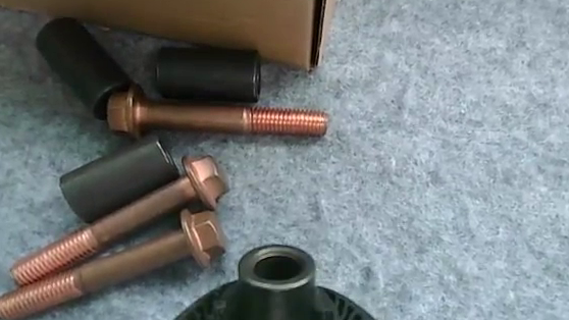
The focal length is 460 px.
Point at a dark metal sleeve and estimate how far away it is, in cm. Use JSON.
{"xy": [75, 57], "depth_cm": 15.7}
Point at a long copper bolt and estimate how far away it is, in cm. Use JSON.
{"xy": [203, 182], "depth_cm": 14.9}
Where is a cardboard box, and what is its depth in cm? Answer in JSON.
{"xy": [275, 11], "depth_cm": 14.2}
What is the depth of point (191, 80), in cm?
15.7
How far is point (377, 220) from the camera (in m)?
0.16
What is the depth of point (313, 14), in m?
0.14
